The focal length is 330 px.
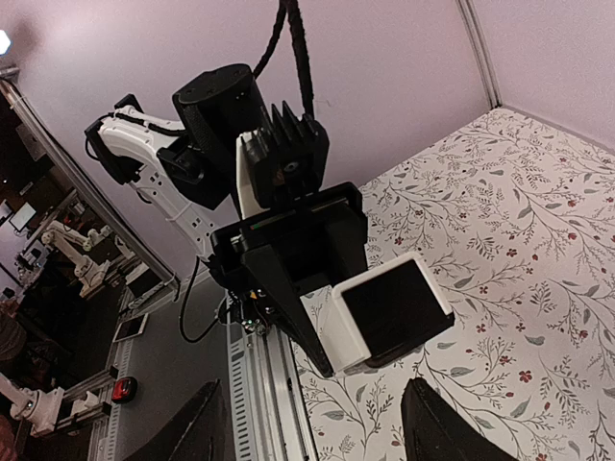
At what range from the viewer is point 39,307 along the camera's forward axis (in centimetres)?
260.9

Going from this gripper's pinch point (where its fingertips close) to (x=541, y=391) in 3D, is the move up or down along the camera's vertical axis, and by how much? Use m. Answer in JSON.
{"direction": "down", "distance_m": 0.133}

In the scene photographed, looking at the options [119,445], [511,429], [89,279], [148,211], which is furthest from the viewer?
[89,279]

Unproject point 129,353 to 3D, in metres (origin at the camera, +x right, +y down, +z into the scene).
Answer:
(-0.473, 0.329, 0.733)

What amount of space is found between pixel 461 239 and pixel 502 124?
38.3cm

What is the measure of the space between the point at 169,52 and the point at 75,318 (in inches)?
139.27

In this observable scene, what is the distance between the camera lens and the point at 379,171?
0.815m

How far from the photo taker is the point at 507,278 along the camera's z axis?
1.345 ft

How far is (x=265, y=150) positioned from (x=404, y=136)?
72.9cm

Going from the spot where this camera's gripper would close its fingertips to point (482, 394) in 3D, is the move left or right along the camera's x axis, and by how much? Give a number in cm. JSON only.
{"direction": "right", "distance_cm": 20.4}

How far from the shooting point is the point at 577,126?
1.706ft

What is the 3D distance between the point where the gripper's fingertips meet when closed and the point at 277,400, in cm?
42.1

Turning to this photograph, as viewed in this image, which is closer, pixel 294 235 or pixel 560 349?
pixel 294 235

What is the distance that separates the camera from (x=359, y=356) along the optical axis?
0.079 meters

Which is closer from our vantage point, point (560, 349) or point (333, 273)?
point (333, 273)

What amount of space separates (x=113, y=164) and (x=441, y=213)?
1.841ft

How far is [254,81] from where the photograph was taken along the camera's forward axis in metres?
0.210

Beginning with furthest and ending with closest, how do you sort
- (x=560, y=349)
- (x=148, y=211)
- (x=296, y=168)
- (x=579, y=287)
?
(x=148, y=211) > (x=579, y=287) > (x=560, y=349) > (x=296, y=168)

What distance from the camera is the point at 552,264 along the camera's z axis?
0.380m

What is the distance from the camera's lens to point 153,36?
547 mm

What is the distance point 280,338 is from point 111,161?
15.73 inches

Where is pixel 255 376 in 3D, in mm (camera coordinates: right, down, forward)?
(-90, 247, 505)

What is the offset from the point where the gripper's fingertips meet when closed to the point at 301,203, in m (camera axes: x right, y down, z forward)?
(-0.006, -0.069, 0.113)

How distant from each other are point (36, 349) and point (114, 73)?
10.294 ft

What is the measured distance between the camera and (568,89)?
0.491 metres

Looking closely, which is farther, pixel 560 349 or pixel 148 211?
pixel 148 211

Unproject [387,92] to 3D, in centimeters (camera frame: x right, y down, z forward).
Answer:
(18.7, -32.4, 72.2)
